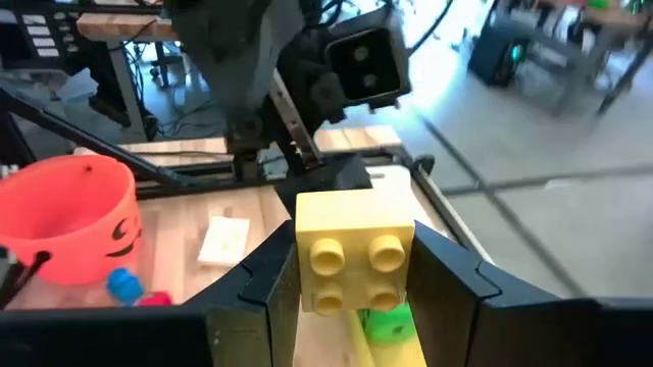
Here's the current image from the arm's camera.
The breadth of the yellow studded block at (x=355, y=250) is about 1.2 in.
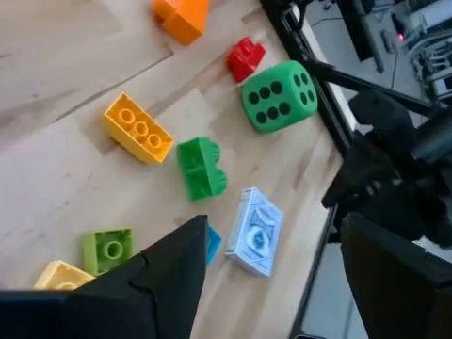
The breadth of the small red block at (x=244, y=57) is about 1.7 in.
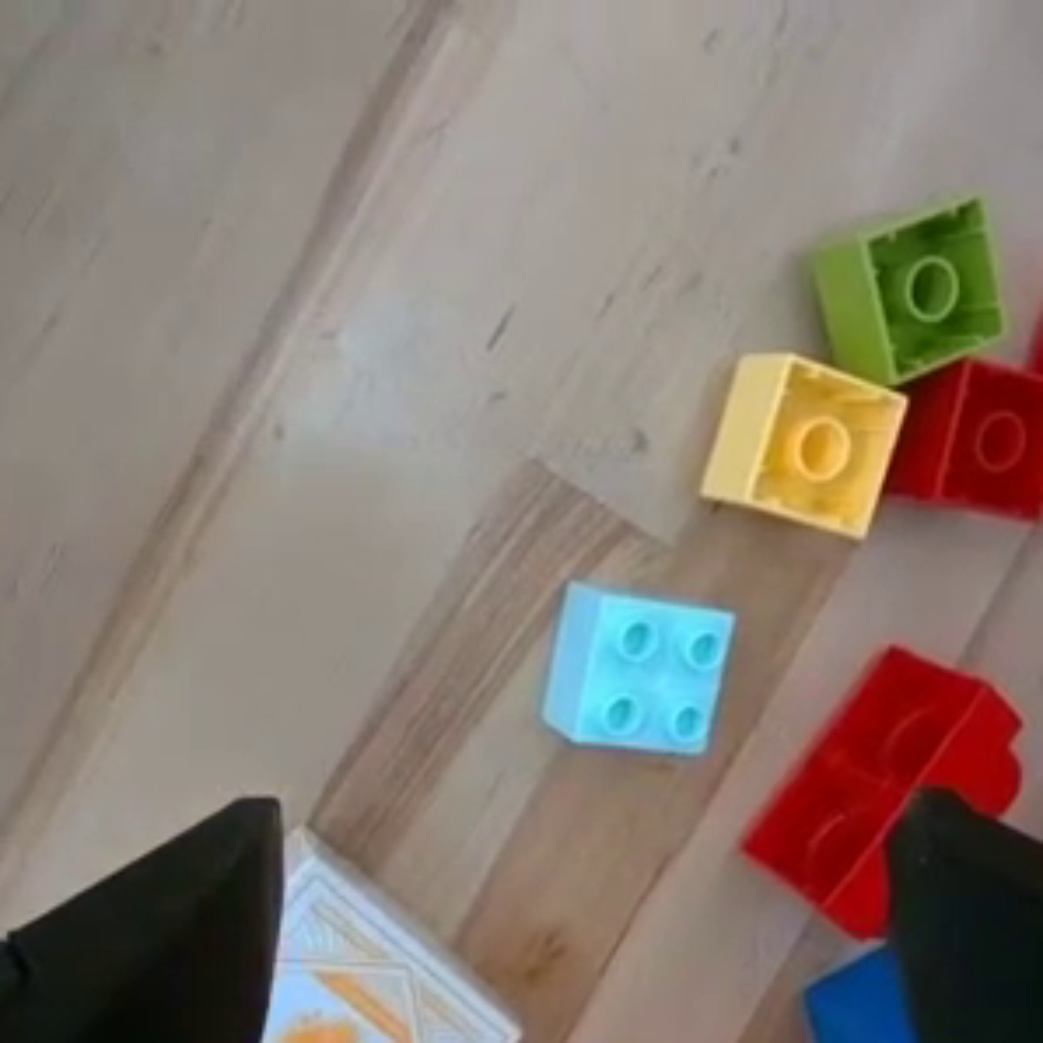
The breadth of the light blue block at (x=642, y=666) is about 1.4 in.
